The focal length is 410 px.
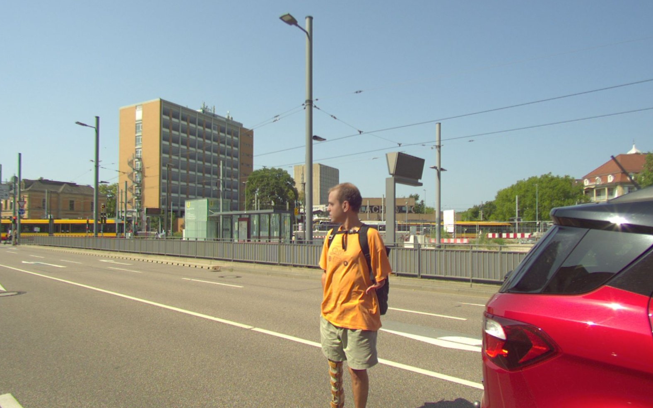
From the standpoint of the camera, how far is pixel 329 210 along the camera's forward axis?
281 cm

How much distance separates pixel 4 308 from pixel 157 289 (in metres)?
3.15

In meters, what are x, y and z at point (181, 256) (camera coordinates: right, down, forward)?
(-7.00, 2.45, 19.56)

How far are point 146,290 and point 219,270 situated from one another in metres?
6.48

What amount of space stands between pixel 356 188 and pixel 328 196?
19 cm

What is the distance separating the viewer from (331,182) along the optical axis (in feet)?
8.83

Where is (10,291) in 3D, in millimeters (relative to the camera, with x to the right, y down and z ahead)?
(-7661, 2067, 9592)

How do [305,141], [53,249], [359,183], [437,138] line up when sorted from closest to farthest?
[359,183], [305,141], [437,138], [53,249]

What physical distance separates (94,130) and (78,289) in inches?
854

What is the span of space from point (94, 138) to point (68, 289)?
2132 centimetres

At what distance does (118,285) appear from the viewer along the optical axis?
35.7ft

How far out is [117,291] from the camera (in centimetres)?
945

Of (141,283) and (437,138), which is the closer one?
(141,283)

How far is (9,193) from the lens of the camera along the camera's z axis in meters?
41.9

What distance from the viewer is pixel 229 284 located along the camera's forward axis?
1151cm

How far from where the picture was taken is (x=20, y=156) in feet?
133

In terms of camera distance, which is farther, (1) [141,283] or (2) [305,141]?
(2) [305,141]

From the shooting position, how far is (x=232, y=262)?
55.3 ft

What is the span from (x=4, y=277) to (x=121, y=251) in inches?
453

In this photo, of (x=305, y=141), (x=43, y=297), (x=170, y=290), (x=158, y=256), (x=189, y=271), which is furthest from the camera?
(x=158, y=256)

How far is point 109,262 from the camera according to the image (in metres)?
20.9

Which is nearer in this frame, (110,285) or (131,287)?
(131,287)

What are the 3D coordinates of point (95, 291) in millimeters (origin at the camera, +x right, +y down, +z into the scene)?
(-5467, 2015, 9432)
